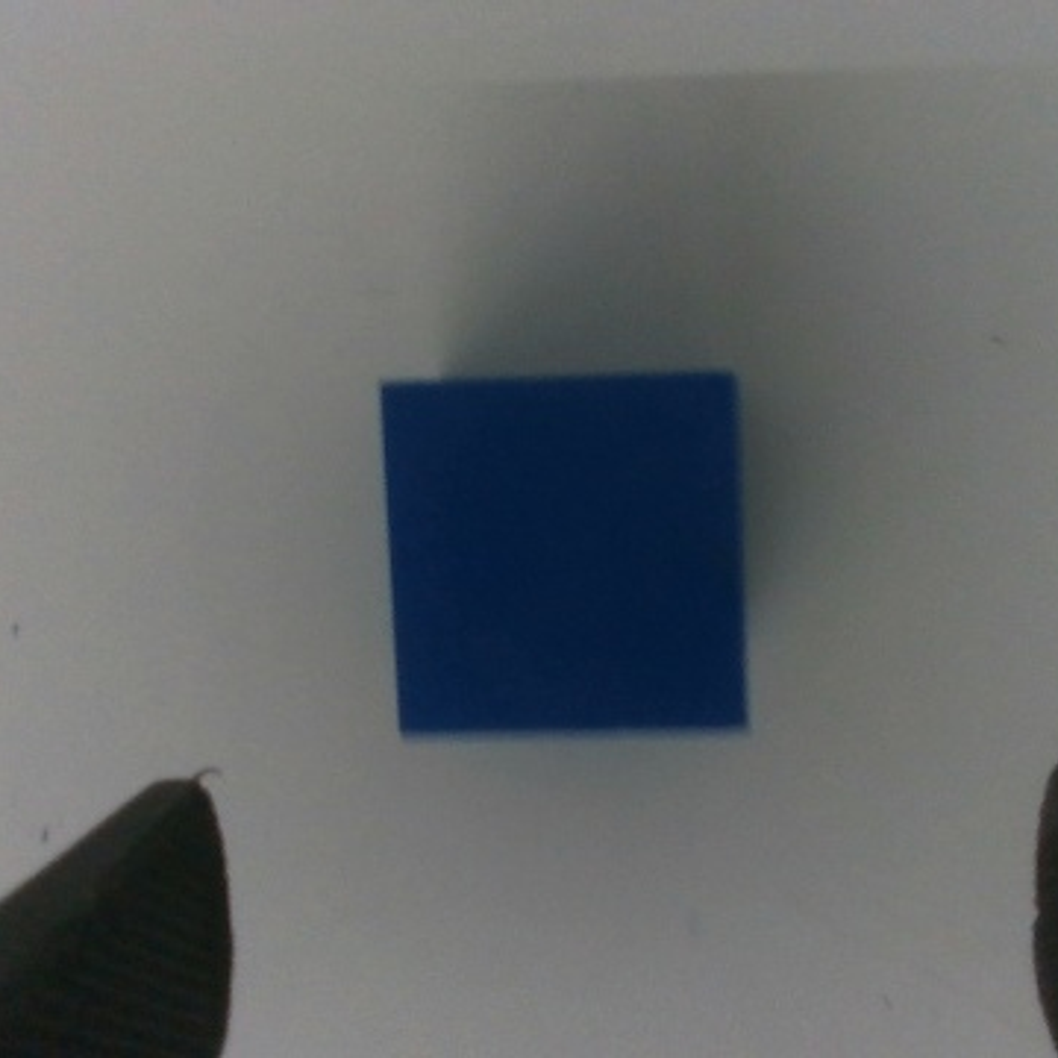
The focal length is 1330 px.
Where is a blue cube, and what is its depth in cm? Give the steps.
Location: (562, 553)
Opposite edges: (559, 379), (571, 734)
Size in pixels = sqrt((571 - 559)**2 + (734 - 379)**2) = 355 px
Physical size ~ 5.0 cm
Distance = focal length * physical size / size in pixels = 1330 * 5.0 / 355 = 18.7 cm
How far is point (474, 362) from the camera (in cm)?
23.5
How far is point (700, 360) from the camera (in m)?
0.234
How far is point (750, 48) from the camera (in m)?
0.229
